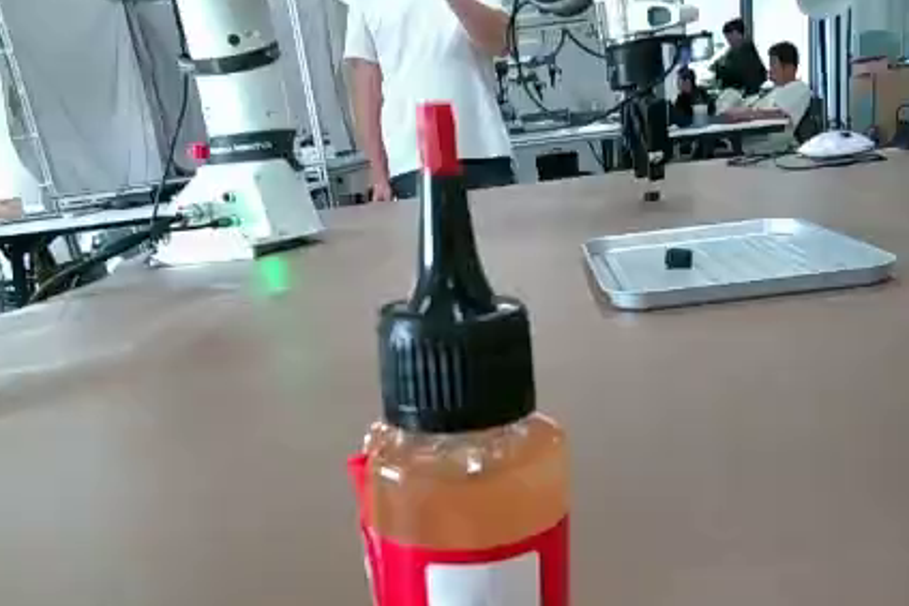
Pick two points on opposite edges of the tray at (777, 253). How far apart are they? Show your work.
Real span: about 20.0 cm
Edges: (595, 276), (868, 246)
Span in the image = sqrt((868 - 595)^2 + (276 - 246)^2) = 275 px
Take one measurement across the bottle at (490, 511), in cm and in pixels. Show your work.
Real span: about 2.9 cm
Edges: (364, 515), (567, 510)
Span in the image = sqrt((567 - 364)^2 + (515 - 510)^2) = 203 px
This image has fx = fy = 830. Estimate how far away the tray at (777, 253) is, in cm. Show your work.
Distance = focal length * real span / span in the image = 830 * 20.0 / 275 = 60.4 cm
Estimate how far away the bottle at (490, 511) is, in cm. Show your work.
Distance = focal length * real span / span in the image = 830 * 2.9 / 203 = 11.9 cm
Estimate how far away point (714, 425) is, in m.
0.344
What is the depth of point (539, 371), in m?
0.441
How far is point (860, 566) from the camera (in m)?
0.231
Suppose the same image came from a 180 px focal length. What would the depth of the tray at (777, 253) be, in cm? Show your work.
Distance = focal length * real span / span in the image = 180 * 20.0 / 275 = 13.1 cm
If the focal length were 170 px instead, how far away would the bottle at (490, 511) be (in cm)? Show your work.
Distance = focal length * real span / span in the image = 170 * 2.9 / 203 = 2.4 cm
